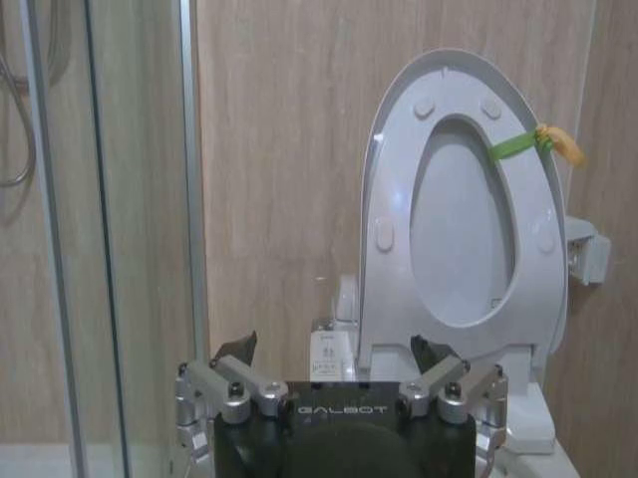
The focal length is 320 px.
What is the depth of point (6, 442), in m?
0.95
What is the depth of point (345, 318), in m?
0.76
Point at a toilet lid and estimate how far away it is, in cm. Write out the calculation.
Location: (464, 269)
Edge pixels: (362, 208), (562, 210)
Span in the image = √((562 − 362)² + (210 − 208)²) = 200 px
Real span ≈ 37.2 cm
Depth = focal length × real span ÷ span in the image = 320 × 37.2 ÷ 200 = 59.5 cm
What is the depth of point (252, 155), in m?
0.90
